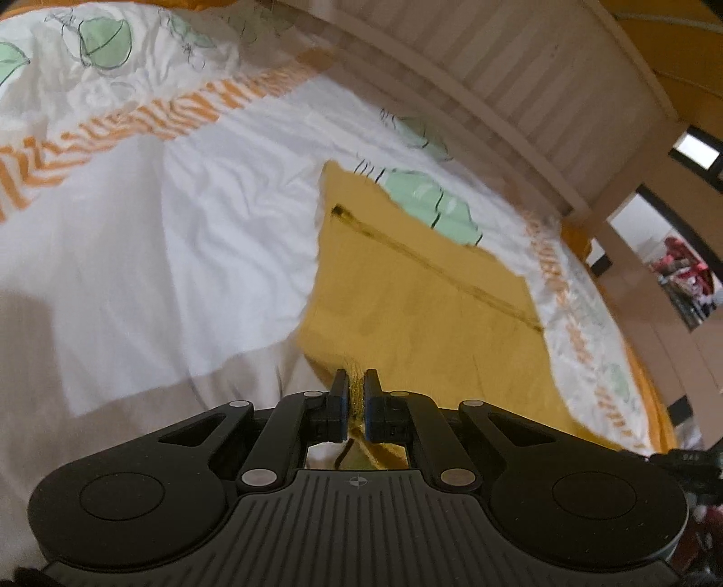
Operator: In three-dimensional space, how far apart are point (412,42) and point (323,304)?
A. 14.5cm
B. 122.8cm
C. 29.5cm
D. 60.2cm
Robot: B.
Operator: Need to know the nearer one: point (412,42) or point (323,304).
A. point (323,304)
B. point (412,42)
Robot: A.
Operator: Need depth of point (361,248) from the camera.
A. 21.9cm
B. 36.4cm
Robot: B.
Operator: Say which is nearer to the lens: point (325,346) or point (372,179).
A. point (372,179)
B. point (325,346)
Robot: B.
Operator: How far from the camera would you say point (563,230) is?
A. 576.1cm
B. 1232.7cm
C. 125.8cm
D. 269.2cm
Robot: C.
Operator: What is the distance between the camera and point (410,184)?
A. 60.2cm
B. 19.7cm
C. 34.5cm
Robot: A.
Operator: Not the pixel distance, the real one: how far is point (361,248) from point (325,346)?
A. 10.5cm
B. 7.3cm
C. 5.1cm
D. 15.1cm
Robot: D.
